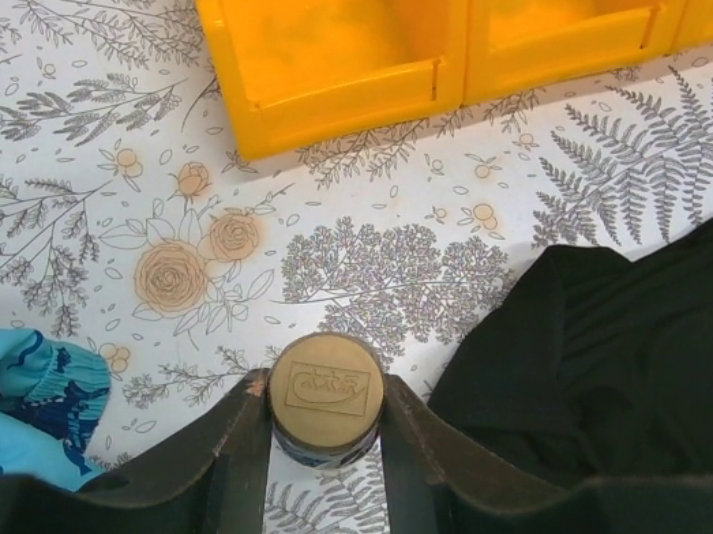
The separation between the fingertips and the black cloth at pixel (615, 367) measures 19.3 cm.
